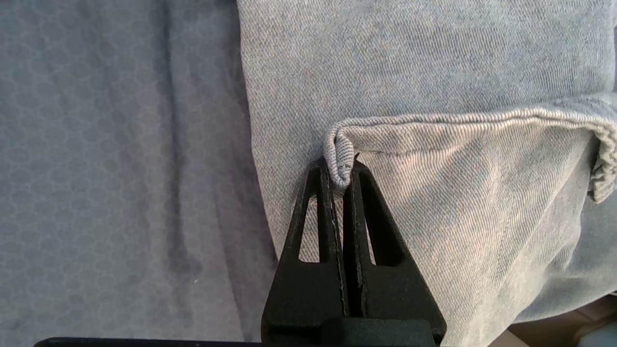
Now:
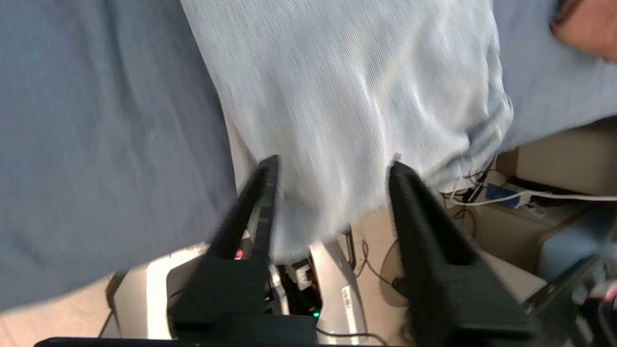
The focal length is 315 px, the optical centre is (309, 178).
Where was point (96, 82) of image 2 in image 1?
[147, 236]
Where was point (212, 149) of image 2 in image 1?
[257, 293]
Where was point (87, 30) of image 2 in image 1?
[149, 186]
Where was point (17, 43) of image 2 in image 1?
[74, 203]
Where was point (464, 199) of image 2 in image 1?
hidden
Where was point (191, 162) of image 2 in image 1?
[232, 308]
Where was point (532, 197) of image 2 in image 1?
hidden
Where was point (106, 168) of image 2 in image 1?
[140, 320]
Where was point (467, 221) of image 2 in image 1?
hidden
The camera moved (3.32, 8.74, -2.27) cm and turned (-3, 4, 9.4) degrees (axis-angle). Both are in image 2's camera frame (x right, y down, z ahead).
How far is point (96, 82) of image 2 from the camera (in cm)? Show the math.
In image 1: (147, 236)
Lens distortion: small
Without the rotation = (147, 236) rotated by (3, -4, -9.4) degrees = (131, 249)
Shift in y = 249 - 82 = 167 px
Pixels from centre = 249 - 178 = 71 px
Depth = (focal length · move down - pixels from centre · move ahead) / shift = (315 · 8.74 - 71 · (-2.27)) / 167 = (2753.1 - (-161.17)) / 167 = 2914.27 / 167 = 17.5 cm
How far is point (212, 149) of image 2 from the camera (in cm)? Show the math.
In image 1: (257, 293)
Lens distortion: small
Without the rotation = (257, 293) rotated by (3, -4, -9.4) degrees = (254, 285)
Shift in y = 285 - 149 = 136 px
Pixels from centre = 285 - 178 = 107 px
Depth = (focal length · move down - pixels from centre · move ahead) / shift = (315 · 8.74 - 107 · (-2.27)) / 136 = (2753.1 - (-242.89)) / 136 = 2995.99 / 136 = 22.0 cm
